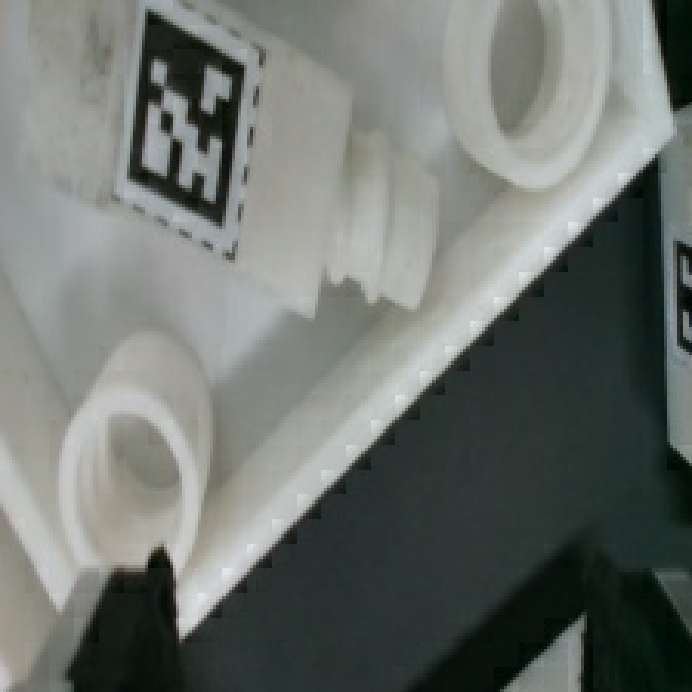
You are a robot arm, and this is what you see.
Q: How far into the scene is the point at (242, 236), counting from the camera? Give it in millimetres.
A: Roughly 107 mm.
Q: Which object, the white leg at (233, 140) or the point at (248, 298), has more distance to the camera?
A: The point at (248, 298).
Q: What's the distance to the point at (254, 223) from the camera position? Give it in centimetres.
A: Roughly 10.6 cm.
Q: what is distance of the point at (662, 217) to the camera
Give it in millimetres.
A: Roughly 152 mm.
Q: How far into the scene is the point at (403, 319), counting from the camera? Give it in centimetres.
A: Roughly 13.5 cm.
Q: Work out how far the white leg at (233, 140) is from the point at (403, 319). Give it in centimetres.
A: Roughly 5.5 cm.
